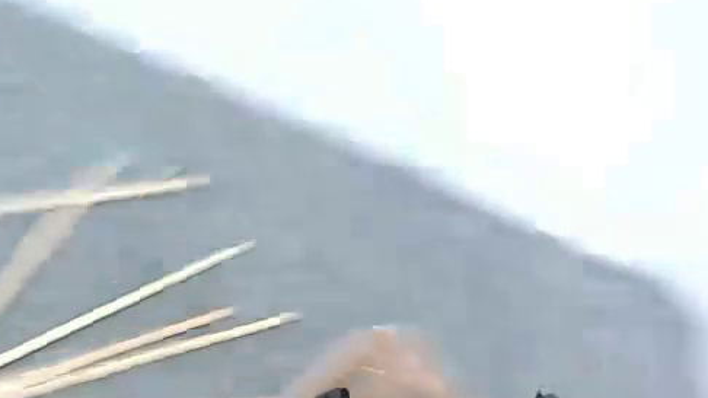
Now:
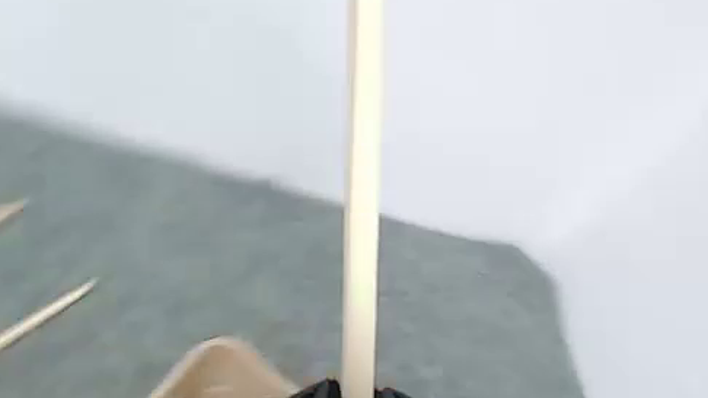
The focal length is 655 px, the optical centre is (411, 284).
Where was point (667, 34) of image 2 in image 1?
out of view
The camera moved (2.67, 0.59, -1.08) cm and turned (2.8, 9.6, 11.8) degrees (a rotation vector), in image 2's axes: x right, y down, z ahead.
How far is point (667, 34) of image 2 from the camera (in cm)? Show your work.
In image 1: out of view, so can't triangulate
Estimated depth ≈ 54.4 cm
